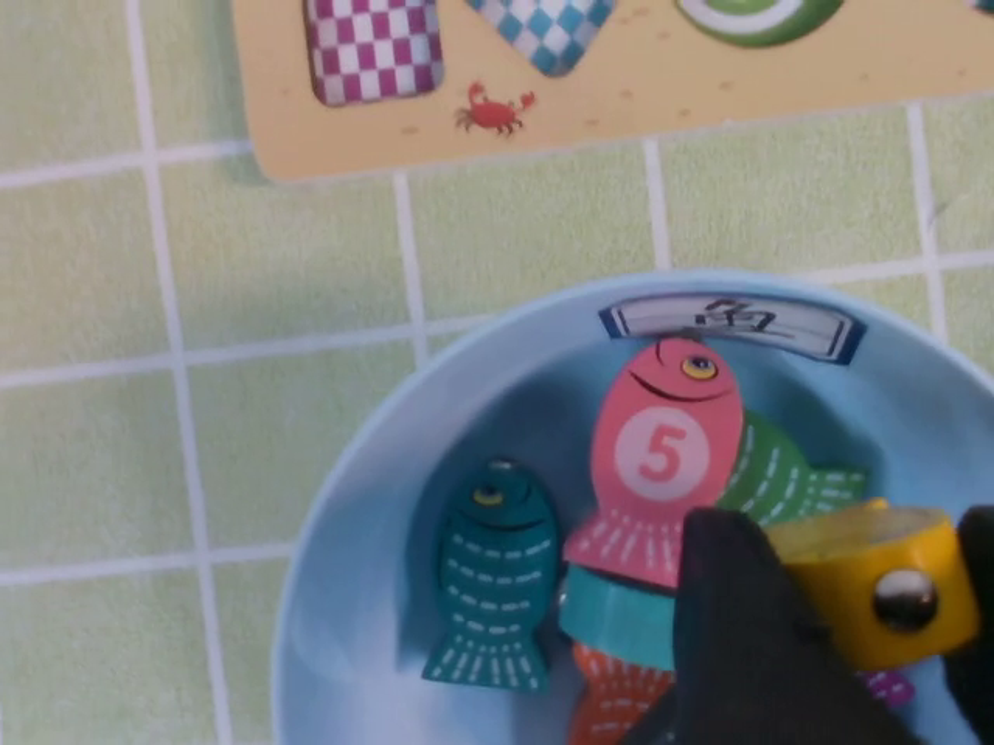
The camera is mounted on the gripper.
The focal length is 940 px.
Input: Reading the image from its top edge downward, does the teal fish at (494, 575) come before the pink fish at (660, 460)?
Output: no
Input: Knock the teal fish at (494, 575) into the green fish at (785, 472): which way does the green fish at (785, 472) go on camera, right or left?
Output: right
Input: If the frame were rotated by one half-turn, where would the pink fish at (660, 460) sit relative to the teal fish at (494, 575), left or right?
Output: left
Input: In which direction, left or right, would the green fish at (785, 472) travel across the frame if it were taken away from the middle?
Output: right
